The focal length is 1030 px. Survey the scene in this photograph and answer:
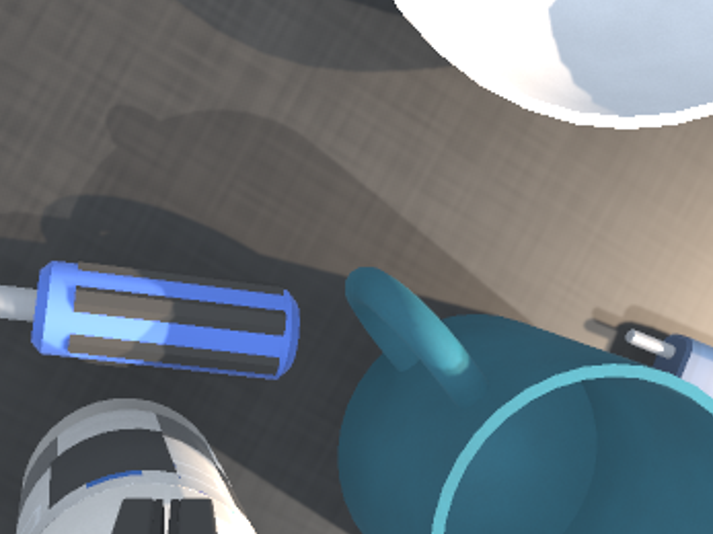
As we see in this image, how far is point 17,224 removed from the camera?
286 millimetres

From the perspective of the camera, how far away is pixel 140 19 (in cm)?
29.0

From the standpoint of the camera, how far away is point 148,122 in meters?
0.294

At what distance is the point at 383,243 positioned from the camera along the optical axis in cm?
31.7

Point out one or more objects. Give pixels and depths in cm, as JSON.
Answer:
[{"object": "screwdriver", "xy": [134, 317], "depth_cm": 27.2}, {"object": "mug", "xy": [553, 508], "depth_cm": 33.8}]

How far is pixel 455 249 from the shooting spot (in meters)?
0.324

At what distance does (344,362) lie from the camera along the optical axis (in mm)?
318
